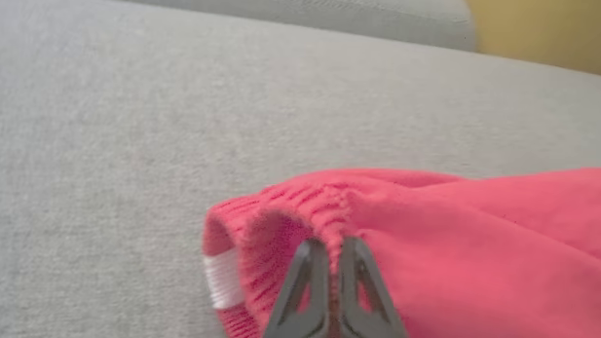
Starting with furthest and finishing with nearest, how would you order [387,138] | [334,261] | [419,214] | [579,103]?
[579,103], [387,138], [419,214], [334,261]

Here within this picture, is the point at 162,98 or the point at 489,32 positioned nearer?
the point at 162,98

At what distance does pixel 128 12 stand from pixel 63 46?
64mm

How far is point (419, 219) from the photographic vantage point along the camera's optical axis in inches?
4.75

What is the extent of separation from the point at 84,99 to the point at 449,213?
182mm

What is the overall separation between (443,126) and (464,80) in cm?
8.6

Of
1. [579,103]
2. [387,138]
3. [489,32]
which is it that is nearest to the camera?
[387,138]

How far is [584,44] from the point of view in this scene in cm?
58.7

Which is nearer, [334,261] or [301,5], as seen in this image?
[334,261]

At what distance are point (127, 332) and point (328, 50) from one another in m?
0.24

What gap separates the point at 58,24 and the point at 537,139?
301 mm

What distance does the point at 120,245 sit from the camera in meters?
0.18

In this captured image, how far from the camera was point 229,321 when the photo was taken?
0.16m

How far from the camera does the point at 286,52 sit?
0.32 meters

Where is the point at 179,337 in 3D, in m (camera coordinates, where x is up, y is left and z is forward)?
(-0.056, 0.040, 0.155)

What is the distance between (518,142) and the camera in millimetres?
300

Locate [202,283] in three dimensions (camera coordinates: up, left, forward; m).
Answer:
(-0.042, 0.035, 0.171)

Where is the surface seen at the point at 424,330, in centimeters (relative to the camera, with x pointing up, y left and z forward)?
(-4.1, -3.1, 11.6)

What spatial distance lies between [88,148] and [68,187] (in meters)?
0.02

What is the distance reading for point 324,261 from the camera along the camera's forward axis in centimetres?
9.0

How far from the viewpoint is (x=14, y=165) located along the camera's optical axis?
0.19 metres

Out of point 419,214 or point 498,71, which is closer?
point 419,214

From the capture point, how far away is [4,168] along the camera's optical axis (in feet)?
0.62
